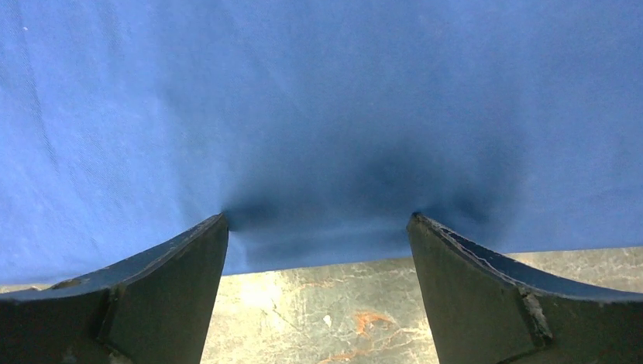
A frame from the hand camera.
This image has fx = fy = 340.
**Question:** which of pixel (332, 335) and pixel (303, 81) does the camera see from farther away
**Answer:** Pixel (332, 335)

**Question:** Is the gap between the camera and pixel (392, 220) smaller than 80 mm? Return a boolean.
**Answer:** False

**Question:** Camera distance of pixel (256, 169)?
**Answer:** 153 mm

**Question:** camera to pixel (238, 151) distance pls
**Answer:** 152 mm

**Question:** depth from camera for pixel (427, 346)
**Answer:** 164 mm

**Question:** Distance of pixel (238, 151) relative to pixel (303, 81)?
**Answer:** 43 mm

